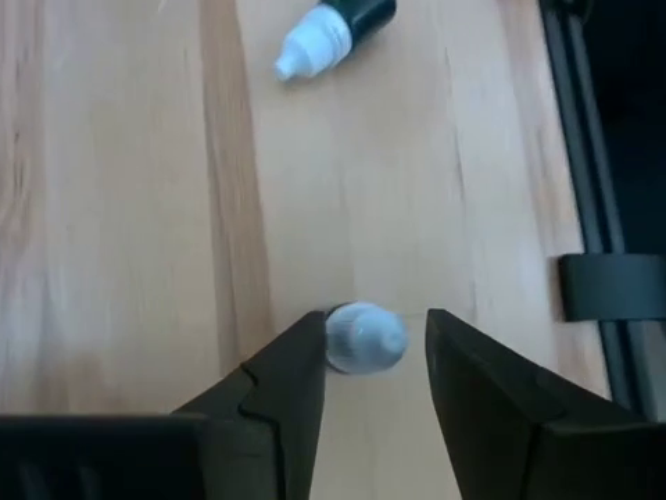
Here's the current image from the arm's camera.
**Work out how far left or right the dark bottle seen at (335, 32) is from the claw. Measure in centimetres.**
1 centimetre to the left.

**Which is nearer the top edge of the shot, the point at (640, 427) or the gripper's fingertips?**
The gripper's fingertips are nearer the top of the shot than the point at (640, 427).

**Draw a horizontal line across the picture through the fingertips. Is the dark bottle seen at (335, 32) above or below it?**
In the picture, the dark bottle seen at (335, 32) is above the fingertips.

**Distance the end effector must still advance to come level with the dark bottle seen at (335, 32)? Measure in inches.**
Estimated 2 inches.

